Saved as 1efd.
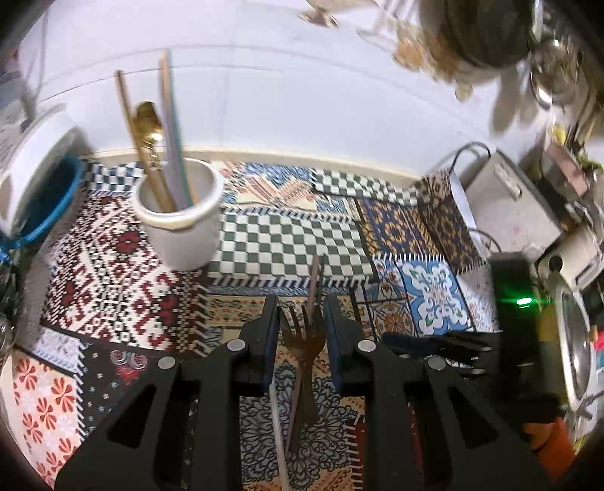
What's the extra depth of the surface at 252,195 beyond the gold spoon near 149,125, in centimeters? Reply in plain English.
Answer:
Roughly 16.0 centimeters farther from the camera.
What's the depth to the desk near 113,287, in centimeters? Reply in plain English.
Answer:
Roughly 19.5 centimeters.
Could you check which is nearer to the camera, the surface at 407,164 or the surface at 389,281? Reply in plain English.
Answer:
The surface at 389,281 is closest.
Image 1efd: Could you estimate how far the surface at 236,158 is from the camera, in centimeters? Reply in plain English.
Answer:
I'd estimate 33.4 centimeters.
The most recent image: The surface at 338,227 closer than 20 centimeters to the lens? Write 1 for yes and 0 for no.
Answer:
0
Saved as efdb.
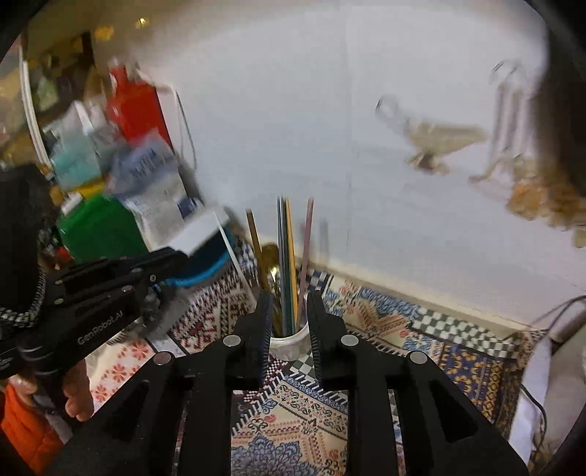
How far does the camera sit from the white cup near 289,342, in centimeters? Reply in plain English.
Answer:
About 26.3 centimeters from the camera.
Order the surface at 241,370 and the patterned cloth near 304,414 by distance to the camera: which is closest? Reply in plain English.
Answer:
The surface at 241,370, I think.
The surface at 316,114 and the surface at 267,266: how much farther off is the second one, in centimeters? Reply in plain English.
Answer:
Around 5.8 centimeters, I think.
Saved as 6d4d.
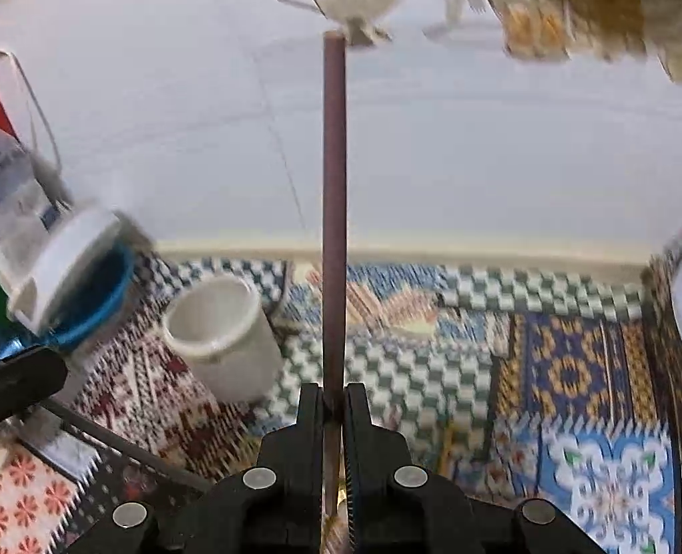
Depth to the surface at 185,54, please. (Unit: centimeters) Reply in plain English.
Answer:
Looks like 34.0 centimeters.
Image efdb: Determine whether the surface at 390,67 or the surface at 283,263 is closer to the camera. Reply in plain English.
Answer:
The surface at 390,67, by the look of it.
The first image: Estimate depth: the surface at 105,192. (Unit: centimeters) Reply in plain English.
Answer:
26.2 centimeters from the camera.
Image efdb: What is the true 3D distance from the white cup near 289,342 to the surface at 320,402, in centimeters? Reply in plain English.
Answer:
It comes to 11.9 centimeters.
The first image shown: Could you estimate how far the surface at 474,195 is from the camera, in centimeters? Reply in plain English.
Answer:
40.0 centimeters, roughly.
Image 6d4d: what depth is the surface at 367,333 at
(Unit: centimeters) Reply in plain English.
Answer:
Somewhere near 40.8 centimeters.
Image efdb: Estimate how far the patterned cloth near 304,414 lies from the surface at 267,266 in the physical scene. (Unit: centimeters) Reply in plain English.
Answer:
About 22.9 centimeters apart.
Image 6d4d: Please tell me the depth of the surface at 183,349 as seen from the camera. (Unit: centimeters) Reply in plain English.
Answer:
31.3 centimeters from the camera.
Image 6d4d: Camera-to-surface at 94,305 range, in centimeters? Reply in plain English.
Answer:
Around 45.3 centimeters.
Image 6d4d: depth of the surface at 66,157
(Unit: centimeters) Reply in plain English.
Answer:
Approximately 46.4 centimeters.
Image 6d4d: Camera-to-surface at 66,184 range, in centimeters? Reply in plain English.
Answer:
50.1 centimeters or so.
